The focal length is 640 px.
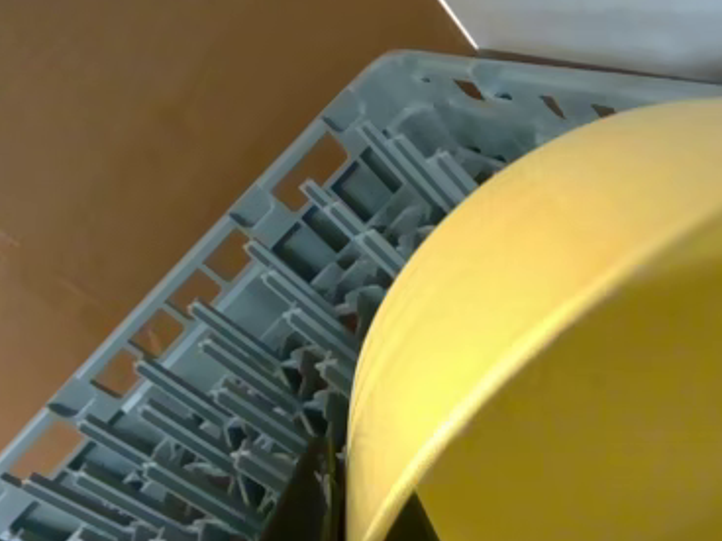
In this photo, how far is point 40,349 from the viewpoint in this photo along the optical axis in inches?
21.75

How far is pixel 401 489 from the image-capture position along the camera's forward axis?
0.07 m

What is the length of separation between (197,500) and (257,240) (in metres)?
0.17

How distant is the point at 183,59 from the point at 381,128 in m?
0.18

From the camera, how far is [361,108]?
1.468 ft

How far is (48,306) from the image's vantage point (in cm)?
54.0

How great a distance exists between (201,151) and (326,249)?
15.6 cm

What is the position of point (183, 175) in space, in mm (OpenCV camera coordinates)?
(-150, -81, 534)

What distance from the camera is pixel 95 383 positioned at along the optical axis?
1.502 feet

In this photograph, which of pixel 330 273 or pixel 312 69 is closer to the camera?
pixel 330 273

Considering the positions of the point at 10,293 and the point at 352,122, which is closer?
the point at 352,122

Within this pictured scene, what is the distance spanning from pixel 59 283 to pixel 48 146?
0.384ft

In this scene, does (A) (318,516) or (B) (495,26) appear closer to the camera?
(A) (318,516)

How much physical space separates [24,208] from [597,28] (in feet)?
1.47

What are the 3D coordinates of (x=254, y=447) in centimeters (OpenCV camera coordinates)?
(-6.6, 10.9, 39.6)

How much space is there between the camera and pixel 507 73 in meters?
0.32

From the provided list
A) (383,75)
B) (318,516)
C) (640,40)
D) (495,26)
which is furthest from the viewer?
(495,26)

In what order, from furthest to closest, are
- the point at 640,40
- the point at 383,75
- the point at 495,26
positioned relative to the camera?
the point at 495,26 > the point at 383,75 > the point at 640,40

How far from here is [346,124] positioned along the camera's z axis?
45.0 cm

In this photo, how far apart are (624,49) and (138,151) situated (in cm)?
37.1

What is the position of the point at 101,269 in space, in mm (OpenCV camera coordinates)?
(-222, -1, 542)

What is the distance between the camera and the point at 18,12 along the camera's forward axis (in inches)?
17.91

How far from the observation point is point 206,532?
39.0cm
